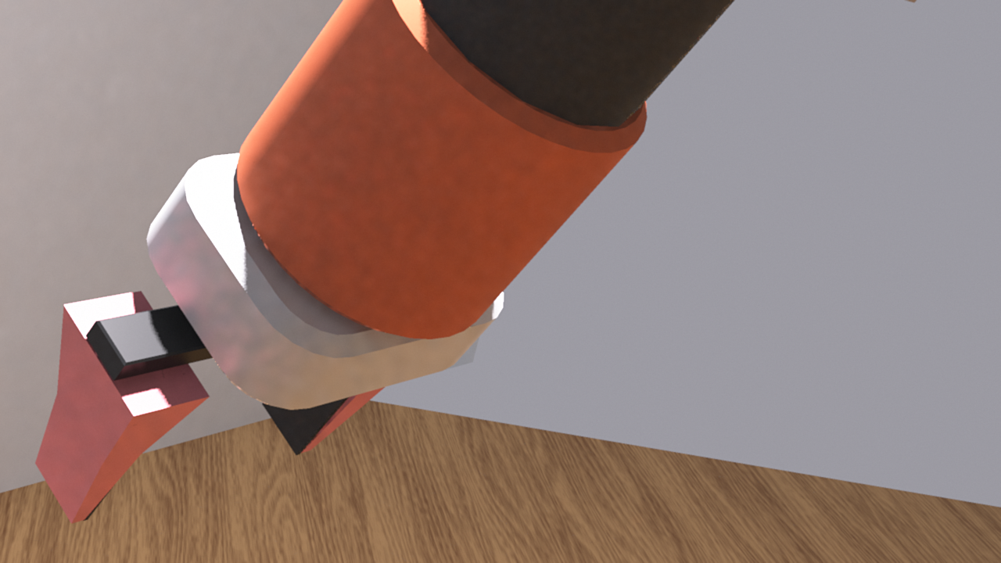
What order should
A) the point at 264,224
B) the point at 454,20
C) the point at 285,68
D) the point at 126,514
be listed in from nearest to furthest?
the point at 454,20 < the point at 264,224 < the point at 126,514 < the point at 285,68

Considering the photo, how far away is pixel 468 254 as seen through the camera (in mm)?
337

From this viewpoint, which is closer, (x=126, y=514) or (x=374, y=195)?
(x=374, y=195)

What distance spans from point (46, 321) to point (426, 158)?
9.946 ft

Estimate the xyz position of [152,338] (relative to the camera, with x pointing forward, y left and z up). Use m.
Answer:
(0.349, 0.072, -0.012)

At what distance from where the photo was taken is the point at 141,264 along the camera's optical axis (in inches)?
134.39

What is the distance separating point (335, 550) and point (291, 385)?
311.4 centimetres

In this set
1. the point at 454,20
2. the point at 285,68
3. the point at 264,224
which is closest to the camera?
the point at 454,20

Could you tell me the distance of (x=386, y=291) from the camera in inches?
13.43

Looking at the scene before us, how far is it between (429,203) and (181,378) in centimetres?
7.1

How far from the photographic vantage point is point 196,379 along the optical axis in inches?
14.09

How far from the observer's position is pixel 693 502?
418.5 centimetres

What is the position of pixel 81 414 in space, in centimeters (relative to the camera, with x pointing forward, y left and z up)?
(36.4, 9.1, -2.9)

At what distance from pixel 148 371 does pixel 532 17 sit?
0.112 meters

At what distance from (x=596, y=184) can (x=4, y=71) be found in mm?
2744

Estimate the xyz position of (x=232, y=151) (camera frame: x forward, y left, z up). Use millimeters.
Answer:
(3547, 566, 275)

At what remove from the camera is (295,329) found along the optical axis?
1.118 ft

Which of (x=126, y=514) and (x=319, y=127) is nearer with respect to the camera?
(x=319, y=127)

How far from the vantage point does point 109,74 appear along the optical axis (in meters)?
3.146

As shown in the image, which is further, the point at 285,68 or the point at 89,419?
the point at 285,68

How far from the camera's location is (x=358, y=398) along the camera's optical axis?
0.433 metres

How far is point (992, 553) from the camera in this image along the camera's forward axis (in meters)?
4.372

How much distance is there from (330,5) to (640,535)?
1.395 m
